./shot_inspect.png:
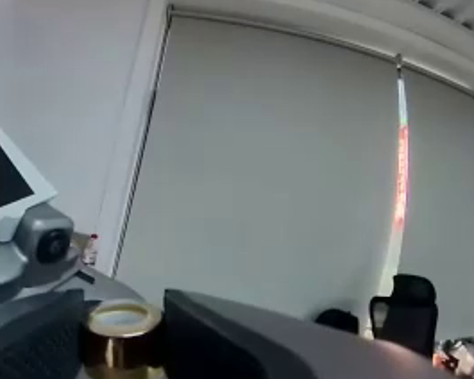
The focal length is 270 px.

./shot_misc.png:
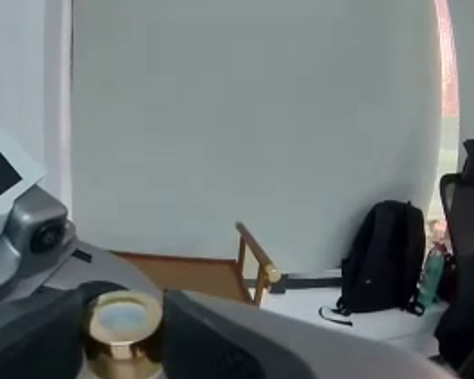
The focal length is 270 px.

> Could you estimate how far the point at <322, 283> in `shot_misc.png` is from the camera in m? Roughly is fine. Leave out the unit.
1.4
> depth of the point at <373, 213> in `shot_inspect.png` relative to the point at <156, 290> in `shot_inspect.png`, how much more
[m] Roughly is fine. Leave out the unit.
0.4
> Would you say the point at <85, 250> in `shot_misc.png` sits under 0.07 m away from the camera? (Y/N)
N
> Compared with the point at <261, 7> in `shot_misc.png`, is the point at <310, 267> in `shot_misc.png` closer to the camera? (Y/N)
N
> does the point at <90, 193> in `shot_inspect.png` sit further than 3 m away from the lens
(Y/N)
N
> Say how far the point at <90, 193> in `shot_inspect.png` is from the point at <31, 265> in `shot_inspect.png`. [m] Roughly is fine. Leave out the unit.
1.4
